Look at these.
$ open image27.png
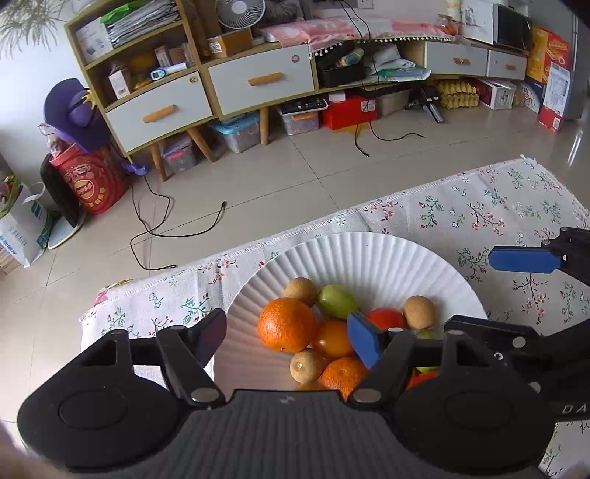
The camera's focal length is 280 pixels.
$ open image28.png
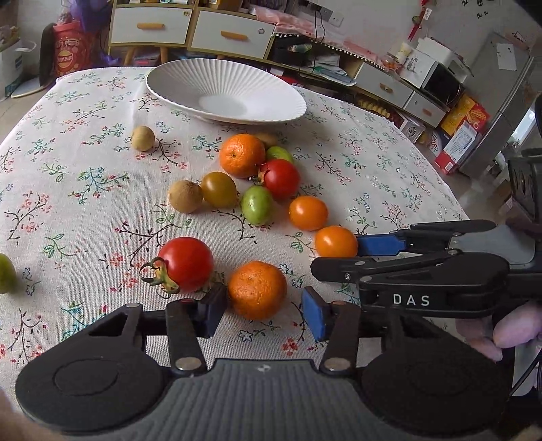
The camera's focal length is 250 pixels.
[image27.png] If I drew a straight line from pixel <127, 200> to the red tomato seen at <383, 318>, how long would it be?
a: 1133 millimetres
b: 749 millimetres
a

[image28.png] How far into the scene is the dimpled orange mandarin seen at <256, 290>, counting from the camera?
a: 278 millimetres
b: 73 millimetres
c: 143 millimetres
c

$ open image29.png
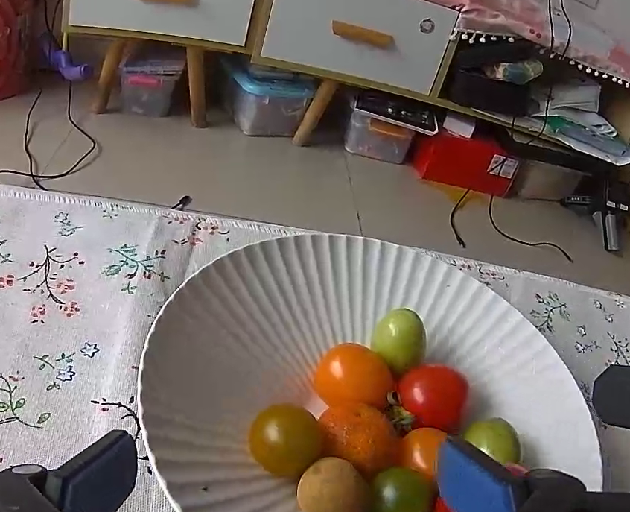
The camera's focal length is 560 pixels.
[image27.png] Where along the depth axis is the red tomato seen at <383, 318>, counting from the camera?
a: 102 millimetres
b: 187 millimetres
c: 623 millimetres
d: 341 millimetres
b

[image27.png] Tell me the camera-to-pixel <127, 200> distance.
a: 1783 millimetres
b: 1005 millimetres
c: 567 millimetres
b

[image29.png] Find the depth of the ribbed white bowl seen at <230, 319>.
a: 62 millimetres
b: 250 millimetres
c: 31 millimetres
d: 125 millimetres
b

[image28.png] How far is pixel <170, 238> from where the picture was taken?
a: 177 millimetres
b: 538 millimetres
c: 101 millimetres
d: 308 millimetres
a

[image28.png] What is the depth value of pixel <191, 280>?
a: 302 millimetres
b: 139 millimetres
b

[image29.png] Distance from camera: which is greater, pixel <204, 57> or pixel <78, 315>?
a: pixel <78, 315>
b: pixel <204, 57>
b

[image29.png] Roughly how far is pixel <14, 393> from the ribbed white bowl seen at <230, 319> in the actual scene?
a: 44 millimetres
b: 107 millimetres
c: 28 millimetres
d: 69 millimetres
b

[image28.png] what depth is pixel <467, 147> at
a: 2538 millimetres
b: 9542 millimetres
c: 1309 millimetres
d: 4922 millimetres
c

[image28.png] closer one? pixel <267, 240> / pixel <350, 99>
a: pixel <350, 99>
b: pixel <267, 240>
b

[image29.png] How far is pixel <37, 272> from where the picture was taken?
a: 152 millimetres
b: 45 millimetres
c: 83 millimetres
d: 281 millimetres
d

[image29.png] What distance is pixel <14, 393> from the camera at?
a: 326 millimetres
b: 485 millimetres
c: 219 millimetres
c

